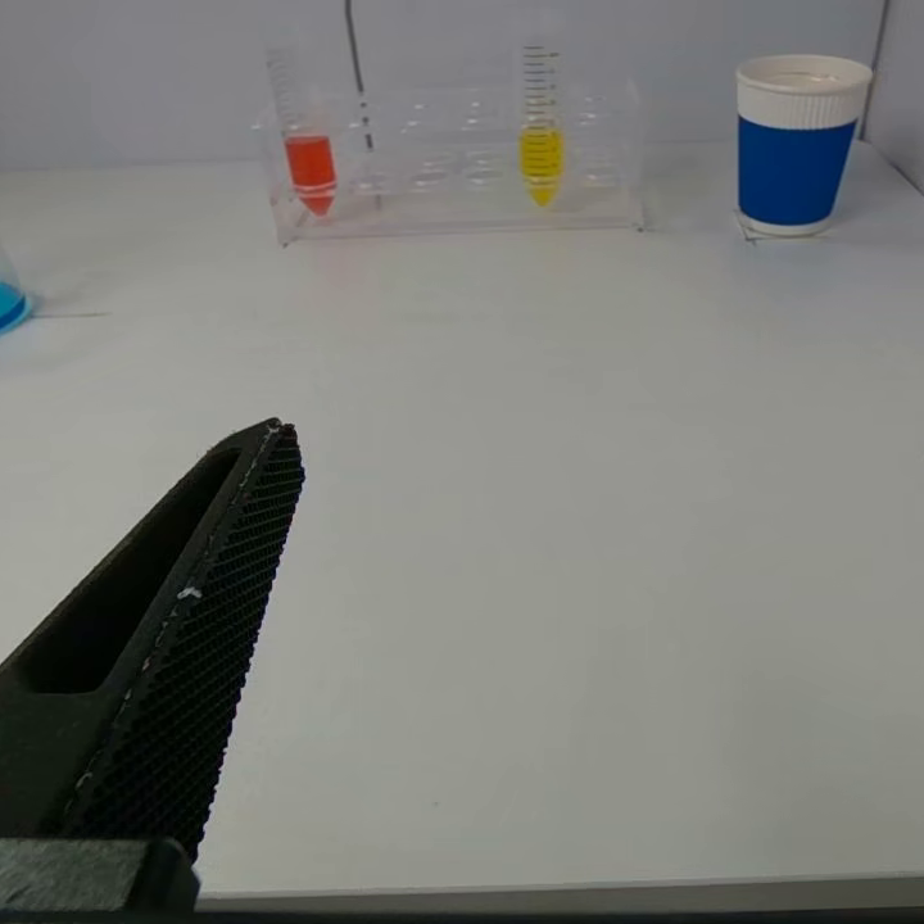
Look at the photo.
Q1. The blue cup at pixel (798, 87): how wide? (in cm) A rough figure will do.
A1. 6 centimetres

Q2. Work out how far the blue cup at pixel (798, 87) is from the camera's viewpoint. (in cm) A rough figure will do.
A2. 46 centimetres

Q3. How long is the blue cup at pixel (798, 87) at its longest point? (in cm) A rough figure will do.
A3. 11 centimetres

